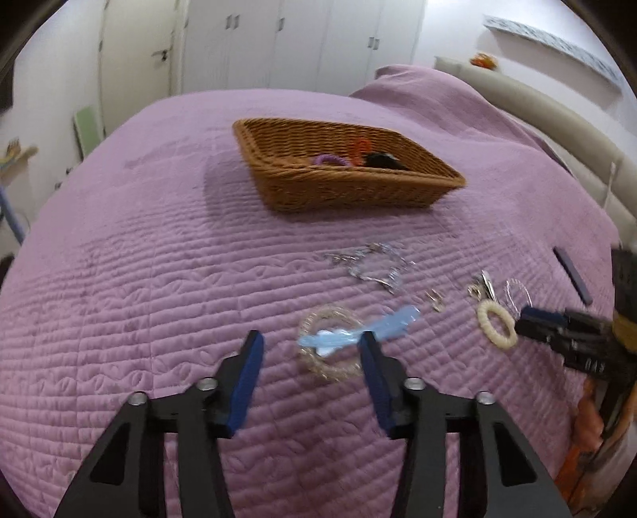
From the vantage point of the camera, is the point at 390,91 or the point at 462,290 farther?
the point at 390,91

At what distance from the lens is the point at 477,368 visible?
152mm

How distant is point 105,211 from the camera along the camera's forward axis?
0.208m

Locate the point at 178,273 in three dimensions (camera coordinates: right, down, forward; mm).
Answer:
(-105, 1, 171)

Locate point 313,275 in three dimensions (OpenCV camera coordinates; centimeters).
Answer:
(0.0, 0.2, 19.3)

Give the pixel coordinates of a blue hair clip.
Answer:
(358,332)

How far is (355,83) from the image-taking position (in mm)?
1760

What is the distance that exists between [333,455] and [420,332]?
0.109 metres

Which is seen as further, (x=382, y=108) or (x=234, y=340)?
(x=382, y=108)

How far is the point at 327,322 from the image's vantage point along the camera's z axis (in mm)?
165

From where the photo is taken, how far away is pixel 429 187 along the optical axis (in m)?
0.265

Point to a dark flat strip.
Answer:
(573, 274)

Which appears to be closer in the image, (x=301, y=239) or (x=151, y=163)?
(x=301, y=239)

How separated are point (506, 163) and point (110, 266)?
39.20 inches

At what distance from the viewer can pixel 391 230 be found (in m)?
0.257

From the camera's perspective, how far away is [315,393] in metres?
0.130

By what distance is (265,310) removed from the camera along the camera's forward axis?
0.536ft

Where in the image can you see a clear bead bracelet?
(328, 371)

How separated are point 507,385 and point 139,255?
33.6cm

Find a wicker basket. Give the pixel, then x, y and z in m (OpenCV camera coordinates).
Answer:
(342, 175), at (0.024, -0.082, 0.195)

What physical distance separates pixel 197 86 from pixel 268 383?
7.103ft

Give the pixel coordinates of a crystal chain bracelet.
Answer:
[374, 267]
